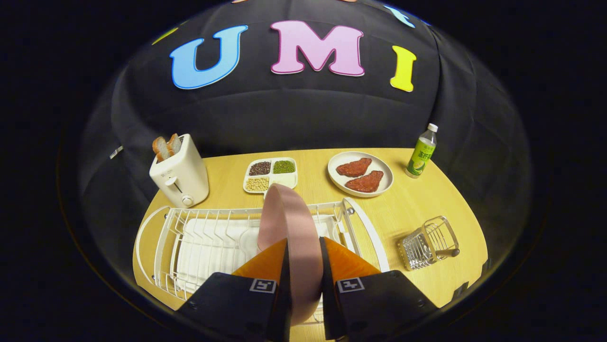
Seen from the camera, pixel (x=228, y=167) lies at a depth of 48 centimetres.
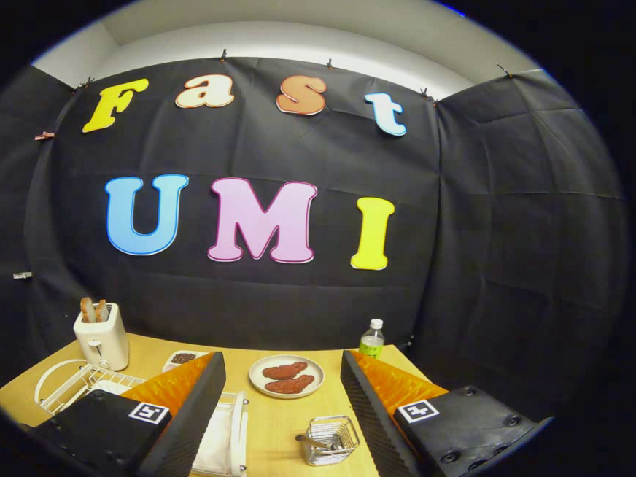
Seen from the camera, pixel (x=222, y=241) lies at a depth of 71 centimetres.
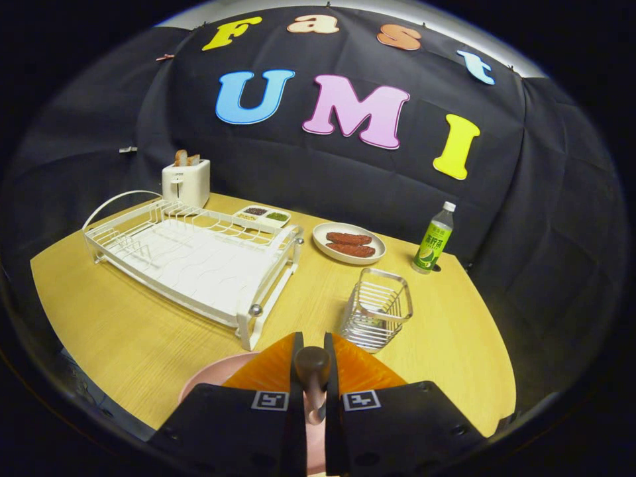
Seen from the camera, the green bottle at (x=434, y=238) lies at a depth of 48 centimetres.
